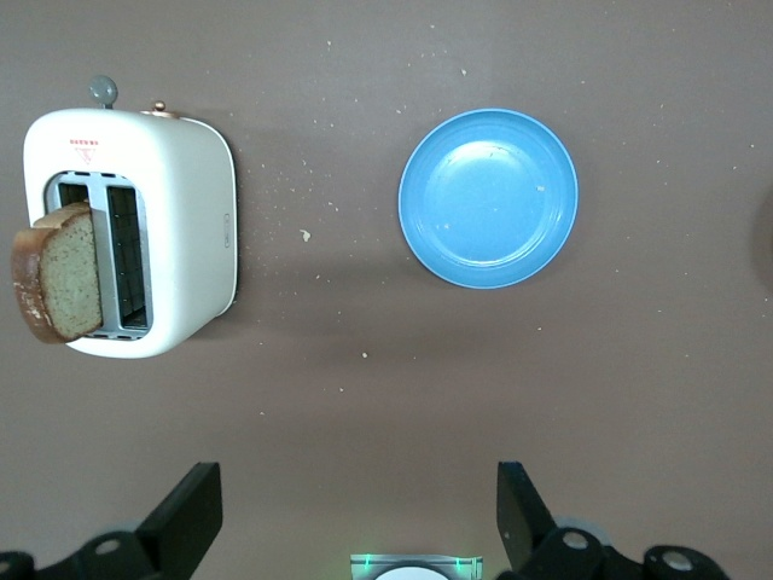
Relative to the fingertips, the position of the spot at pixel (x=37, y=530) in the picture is lower.
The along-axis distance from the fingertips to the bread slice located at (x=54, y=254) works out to 20.2 cm.
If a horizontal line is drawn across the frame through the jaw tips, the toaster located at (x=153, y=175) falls above it.
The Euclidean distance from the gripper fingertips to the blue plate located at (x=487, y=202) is 42.6 cm.
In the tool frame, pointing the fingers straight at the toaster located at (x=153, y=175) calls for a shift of 18.9 cm left and 14.2 cm up.
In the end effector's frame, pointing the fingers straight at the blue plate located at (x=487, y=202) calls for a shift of 12.0 cm right and 13.5 cm up.
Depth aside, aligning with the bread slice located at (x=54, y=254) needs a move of 25.0 cm left and 7.6 cm up.
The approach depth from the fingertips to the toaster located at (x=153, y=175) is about 23.9 cm.
